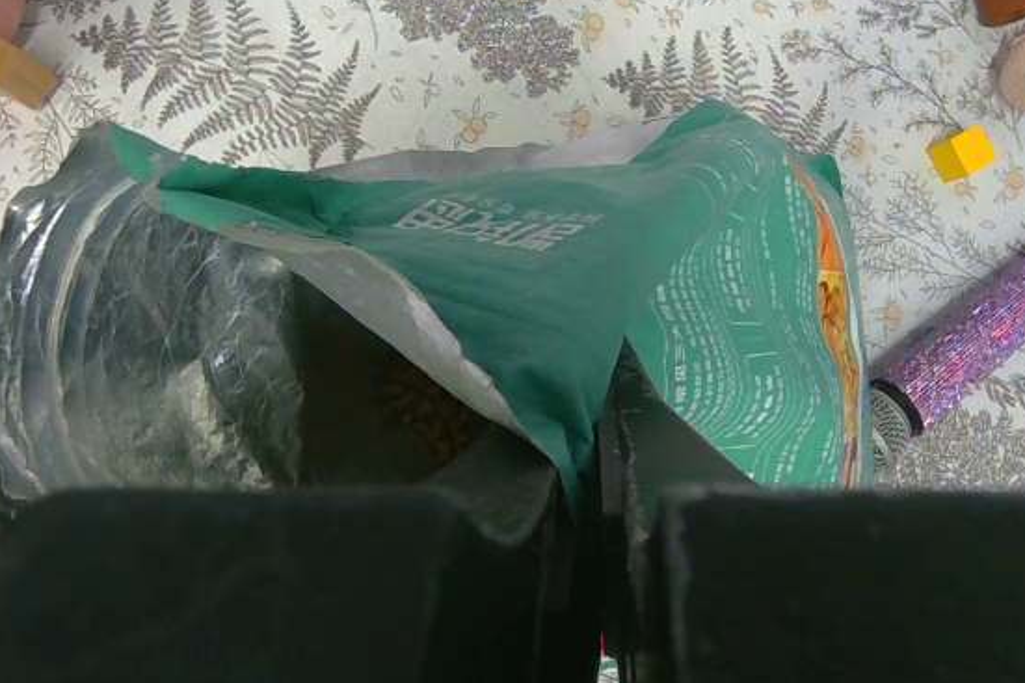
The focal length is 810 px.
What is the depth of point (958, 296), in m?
0.514
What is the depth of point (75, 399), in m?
0.146
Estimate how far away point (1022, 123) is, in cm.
54.2
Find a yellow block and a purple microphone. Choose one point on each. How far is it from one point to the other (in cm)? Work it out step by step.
Yellow block: at (960, 155), depth ≈ 50.0 cm
Purple microphone: at (955, 354), depth ≈ 46.8 cm
Gap in the image plane ≈ 12.1 cm
Depth gap = 50.0 − 46.8 = 3.2 cm
Straight-line distance = √(gap in the image plane² + depth gap²) = √(12.1² + 3.2²) = 12.5 cm
